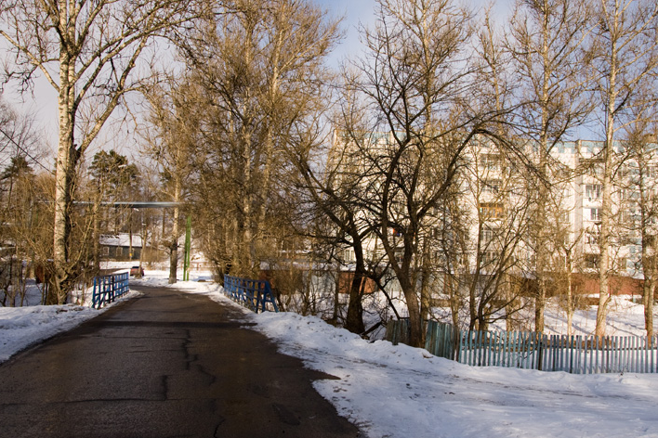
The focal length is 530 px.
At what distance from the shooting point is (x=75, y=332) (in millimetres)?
12098

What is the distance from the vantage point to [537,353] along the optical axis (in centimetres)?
1647

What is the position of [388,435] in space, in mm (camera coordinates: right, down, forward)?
(644, 2363, 5708)

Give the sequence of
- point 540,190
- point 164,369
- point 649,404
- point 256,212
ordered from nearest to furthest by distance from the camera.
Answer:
point 164,369 → point 649,404 → point 540,190 → point 256,212

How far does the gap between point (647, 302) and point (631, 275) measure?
5.48 m

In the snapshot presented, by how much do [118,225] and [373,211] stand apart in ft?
44.7

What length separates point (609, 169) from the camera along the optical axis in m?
24.1

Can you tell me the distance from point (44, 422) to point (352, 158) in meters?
11.1

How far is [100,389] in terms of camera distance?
272 inches

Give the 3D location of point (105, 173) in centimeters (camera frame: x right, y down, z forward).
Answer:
(-853, -171, 2062)

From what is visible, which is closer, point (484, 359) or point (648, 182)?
point (484, 359)

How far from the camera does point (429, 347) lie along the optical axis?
52.9 ft

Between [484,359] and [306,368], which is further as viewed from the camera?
[484,359]

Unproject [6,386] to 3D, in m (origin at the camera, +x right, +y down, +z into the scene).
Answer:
(-4.10, 2.14, 6.85)

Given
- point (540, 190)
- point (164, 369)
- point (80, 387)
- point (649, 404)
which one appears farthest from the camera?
point (540, 190)

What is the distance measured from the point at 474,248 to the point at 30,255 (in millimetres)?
17142

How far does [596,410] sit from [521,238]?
41.8ft

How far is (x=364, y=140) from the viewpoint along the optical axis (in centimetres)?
1756

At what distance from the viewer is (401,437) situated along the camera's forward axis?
18.6 ft

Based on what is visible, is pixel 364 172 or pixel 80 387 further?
pixel 364 172

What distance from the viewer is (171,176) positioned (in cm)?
3930

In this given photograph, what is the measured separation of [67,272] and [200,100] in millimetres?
11068

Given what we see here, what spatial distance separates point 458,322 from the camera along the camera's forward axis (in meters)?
22.1
